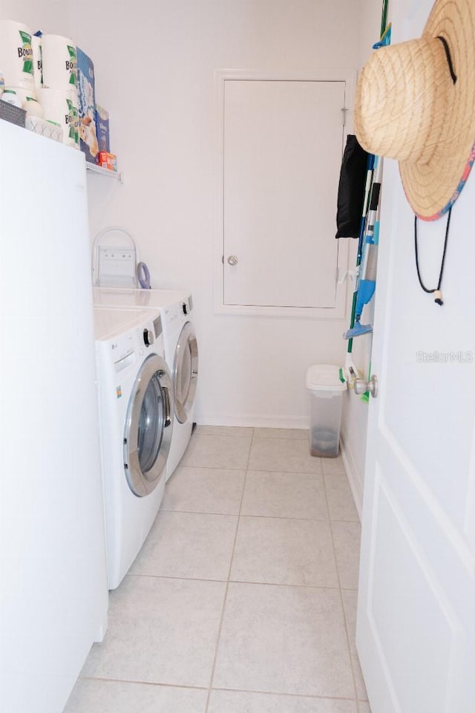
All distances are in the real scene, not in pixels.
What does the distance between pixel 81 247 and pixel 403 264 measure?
0.79 meters

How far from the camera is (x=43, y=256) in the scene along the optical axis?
1.11m

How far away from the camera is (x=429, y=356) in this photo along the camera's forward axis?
0.98m

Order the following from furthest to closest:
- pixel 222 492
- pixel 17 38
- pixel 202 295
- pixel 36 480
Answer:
pixel 202 295
pixel 222 492
pixel 17 38
pixel 36 480

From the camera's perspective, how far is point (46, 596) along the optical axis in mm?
1187

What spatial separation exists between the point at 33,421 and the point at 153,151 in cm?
243

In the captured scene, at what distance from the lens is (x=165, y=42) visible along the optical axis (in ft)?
9.73

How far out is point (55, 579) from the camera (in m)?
1.23

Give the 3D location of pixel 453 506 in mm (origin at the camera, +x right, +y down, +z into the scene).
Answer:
(356, 247, 854)

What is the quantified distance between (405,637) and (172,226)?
2627mm

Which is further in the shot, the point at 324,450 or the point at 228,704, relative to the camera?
the point at 324,450

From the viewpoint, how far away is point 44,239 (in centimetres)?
112

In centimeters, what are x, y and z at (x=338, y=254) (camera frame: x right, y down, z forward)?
(61, -61, 312)

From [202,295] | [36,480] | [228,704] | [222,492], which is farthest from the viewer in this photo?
[202,295]

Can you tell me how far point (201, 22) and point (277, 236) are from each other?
1265 millimetres

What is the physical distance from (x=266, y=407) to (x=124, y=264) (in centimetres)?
129

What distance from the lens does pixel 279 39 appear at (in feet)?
9.62

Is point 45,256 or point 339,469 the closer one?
point 45,256

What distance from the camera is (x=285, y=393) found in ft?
11.2

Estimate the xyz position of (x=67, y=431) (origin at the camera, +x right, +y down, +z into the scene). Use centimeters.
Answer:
(-42, 19, 127)

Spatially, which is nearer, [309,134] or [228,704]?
[228,704]

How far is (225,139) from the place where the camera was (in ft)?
10.0

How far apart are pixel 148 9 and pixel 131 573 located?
296 centimetres
